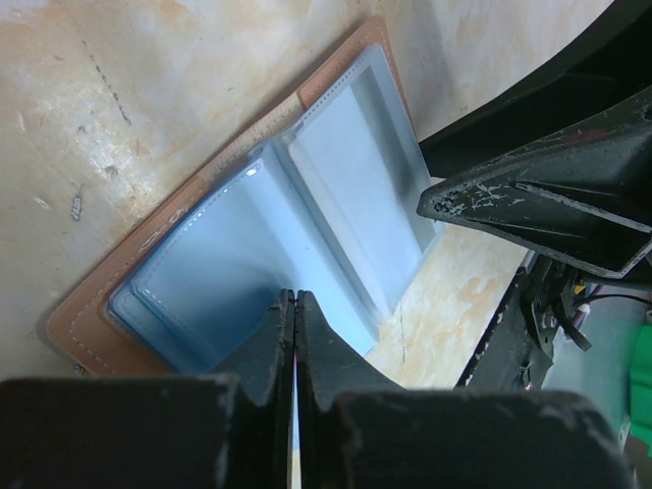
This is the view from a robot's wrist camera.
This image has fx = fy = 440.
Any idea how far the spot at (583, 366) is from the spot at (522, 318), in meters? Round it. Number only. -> 0.21
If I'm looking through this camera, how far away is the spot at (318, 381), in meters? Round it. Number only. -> 0.08
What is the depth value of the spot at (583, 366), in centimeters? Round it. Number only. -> 48
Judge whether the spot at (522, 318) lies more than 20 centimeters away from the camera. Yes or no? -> yes
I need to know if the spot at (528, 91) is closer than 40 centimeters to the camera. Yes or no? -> yes
